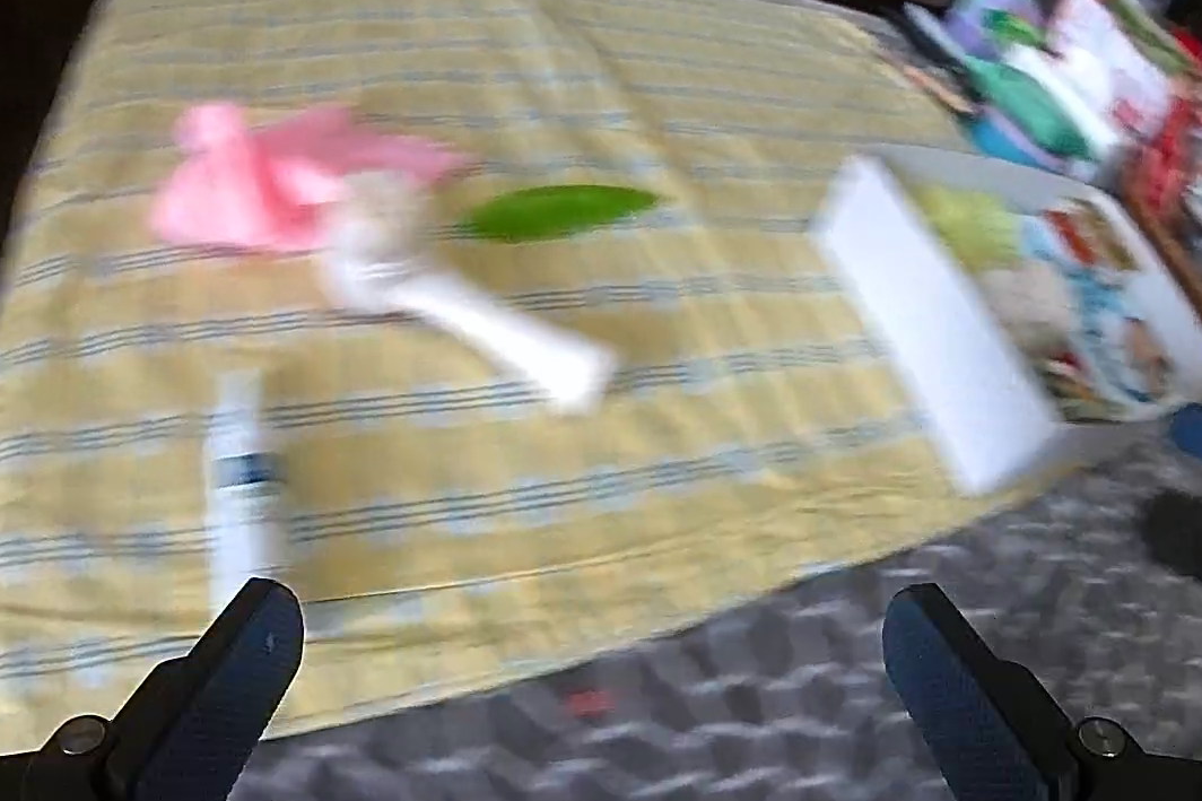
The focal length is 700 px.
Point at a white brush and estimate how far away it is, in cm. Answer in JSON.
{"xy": [373, 264], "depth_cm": 25.3}
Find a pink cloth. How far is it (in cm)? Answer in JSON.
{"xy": [247, 189], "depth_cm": 25.6}
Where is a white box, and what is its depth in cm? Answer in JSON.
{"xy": [989, 412], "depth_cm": 29.1}
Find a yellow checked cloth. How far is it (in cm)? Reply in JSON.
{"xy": [473, 536], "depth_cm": 24.0}
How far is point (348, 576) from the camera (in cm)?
21.9
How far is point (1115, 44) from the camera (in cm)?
54.9
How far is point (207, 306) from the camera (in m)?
0.26
